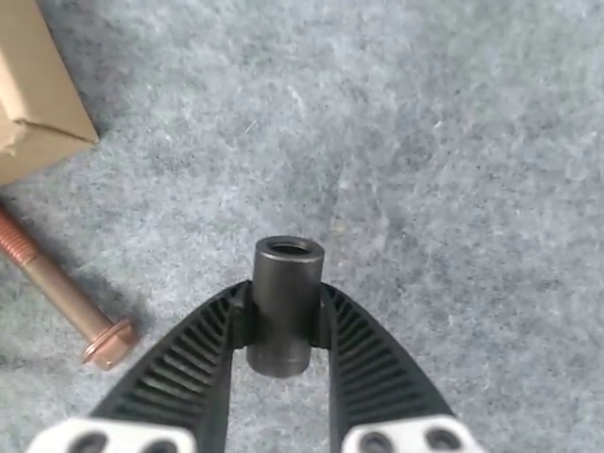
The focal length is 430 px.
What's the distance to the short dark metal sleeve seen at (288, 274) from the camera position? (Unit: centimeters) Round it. 12 centimeters.
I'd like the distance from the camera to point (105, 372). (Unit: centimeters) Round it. 16 centimeters.
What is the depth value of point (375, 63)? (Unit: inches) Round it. 6 inches.
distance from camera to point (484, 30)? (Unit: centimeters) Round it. 14 centimeters.
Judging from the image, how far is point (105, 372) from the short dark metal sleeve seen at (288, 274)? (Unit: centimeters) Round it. 9 centimeters.
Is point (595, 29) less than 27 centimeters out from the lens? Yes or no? Yes.
